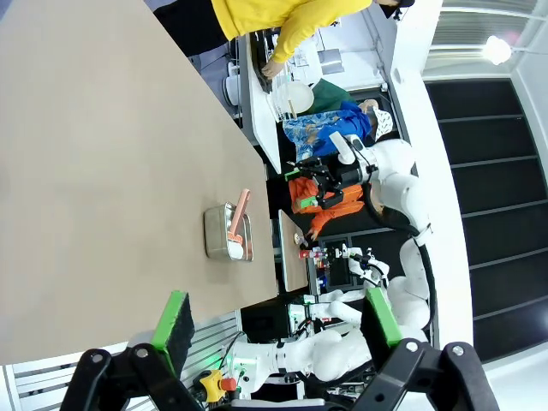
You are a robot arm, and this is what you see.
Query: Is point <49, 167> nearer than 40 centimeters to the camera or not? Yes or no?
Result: yes
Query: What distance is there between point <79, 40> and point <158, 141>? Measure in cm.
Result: ~23 centimeters
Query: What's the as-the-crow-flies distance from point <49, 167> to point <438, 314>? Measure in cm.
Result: ~496 centimeters
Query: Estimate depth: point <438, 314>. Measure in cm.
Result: ~407 centimeters
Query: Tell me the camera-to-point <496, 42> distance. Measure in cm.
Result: ~240 centimeters
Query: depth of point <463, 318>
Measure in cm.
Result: ~394 centimeters
